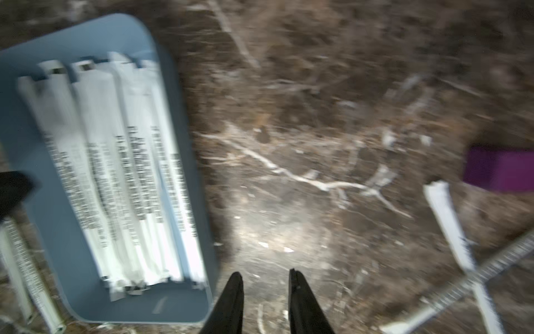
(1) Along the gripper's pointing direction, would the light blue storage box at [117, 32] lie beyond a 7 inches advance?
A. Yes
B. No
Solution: B. No
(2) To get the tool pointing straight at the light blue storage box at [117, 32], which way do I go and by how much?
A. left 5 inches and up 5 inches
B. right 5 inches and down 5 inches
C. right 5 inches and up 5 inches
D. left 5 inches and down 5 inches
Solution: A. left 5 inches and up 5 inches
